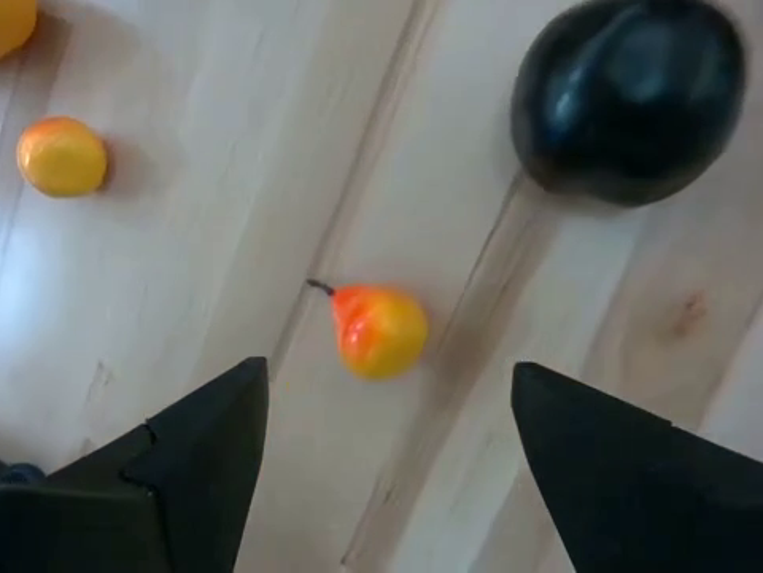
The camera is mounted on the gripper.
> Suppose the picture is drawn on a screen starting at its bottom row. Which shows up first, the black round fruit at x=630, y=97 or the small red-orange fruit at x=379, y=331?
the small red-orange fruit
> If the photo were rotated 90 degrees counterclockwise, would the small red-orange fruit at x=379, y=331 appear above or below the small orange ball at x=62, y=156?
above
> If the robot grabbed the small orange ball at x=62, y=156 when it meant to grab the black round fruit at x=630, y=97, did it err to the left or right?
left
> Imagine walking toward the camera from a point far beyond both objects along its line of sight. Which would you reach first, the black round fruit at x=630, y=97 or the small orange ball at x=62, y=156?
the small orange ball
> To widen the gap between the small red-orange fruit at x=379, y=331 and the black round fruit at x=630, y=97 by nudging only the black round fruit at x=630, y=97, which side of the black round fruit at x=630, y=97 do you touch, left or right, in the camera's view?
left
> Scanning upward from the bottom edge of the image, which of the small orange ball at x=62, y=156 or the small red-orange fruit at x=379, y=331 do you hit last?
the small orange ball
